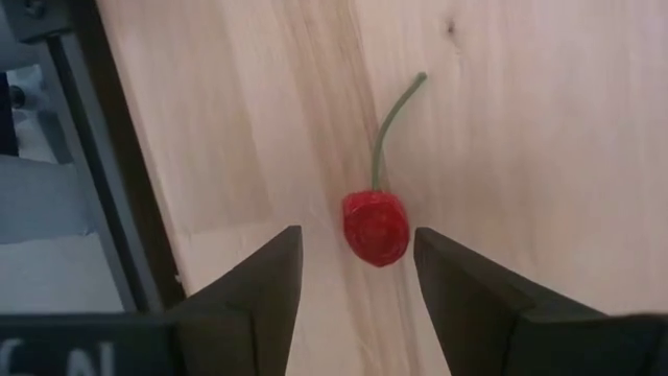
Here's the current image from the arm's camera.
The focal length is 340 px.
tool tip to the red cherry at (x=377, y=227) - 7 millimetres
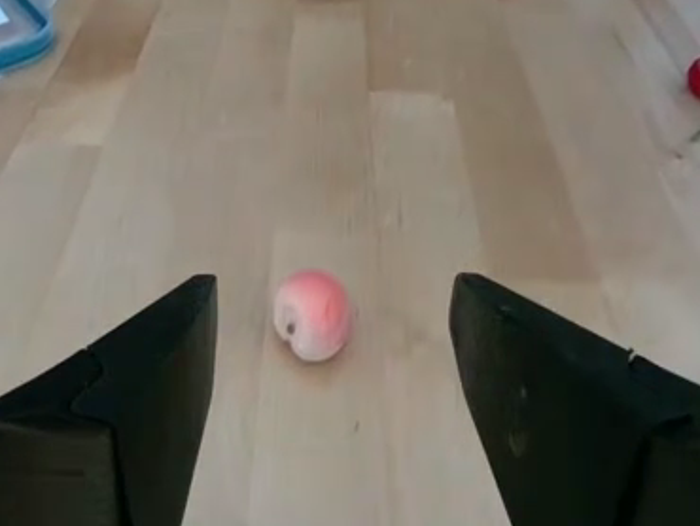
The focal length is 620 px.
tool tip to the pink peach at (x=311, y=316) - 117 millimetres
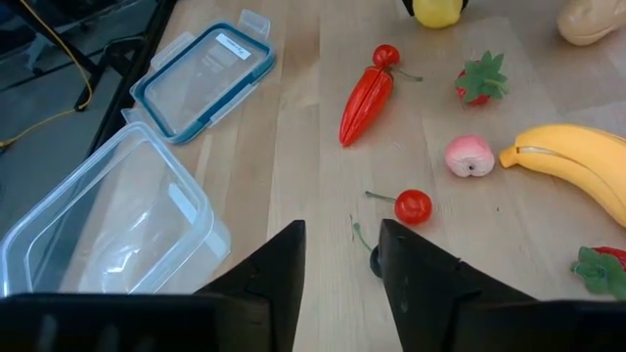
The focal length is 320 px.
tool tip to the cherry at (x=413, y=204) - 122 millimetres
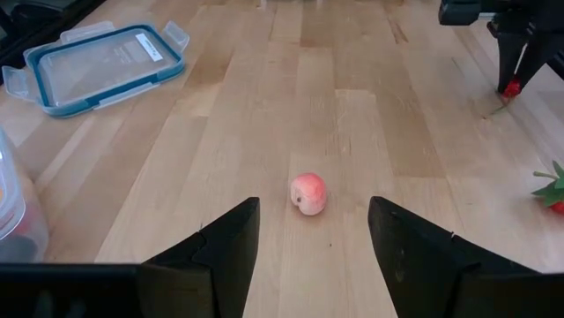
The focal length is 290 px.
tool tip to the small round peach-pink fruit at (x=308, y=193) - 111 millimetres
